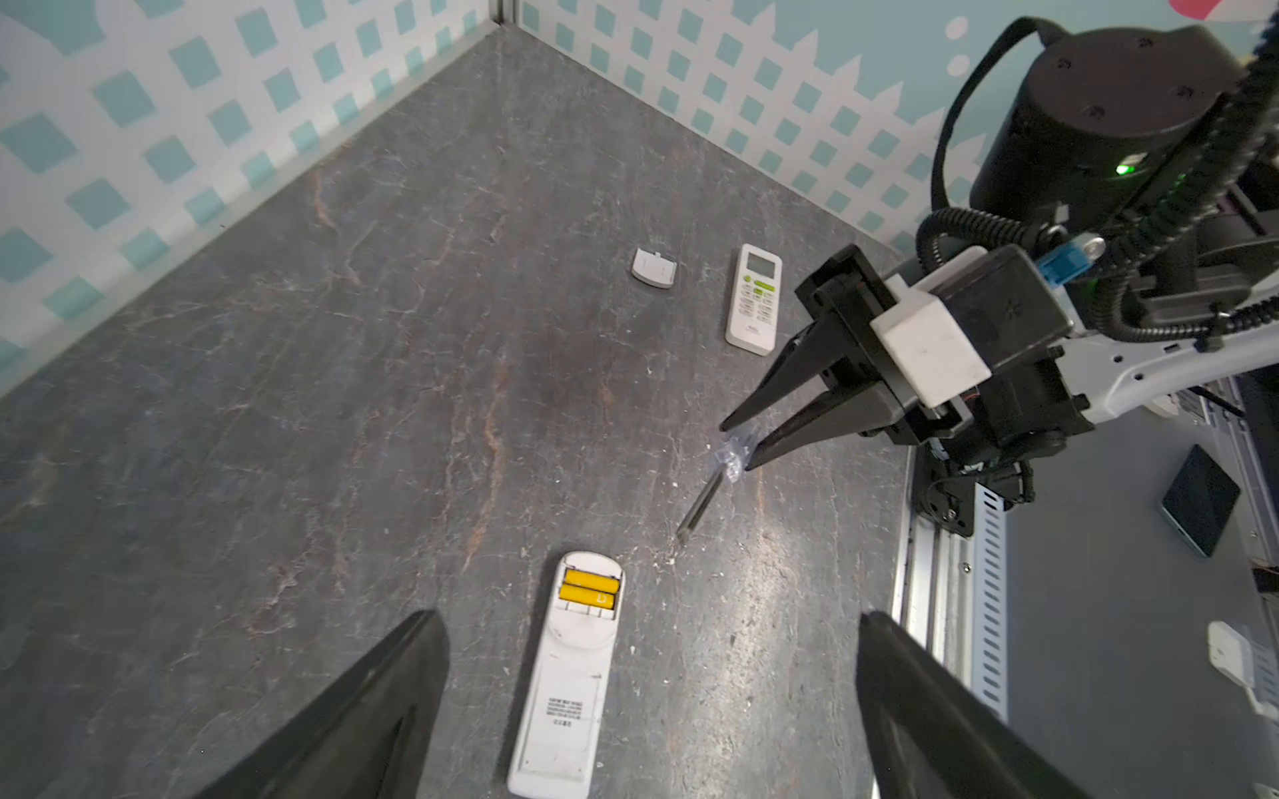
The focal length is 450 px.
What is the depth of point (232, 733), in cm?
27.8
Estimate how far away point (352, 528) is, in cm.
33.9
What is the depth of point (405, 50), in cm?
55.1
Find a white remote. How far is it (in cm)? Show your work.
Position in the image: (553, 758)
Edge pixels: (533, 670), (606, 686)
Span in the image = sqrt((606 - 533)^2 + (686 - 670)^2) = 75 px
Physical span: about 5.4 cm
Distance from the camera = focal length * physical span / span in the image = 450 * 5.4 / 75 = 32.4 cm
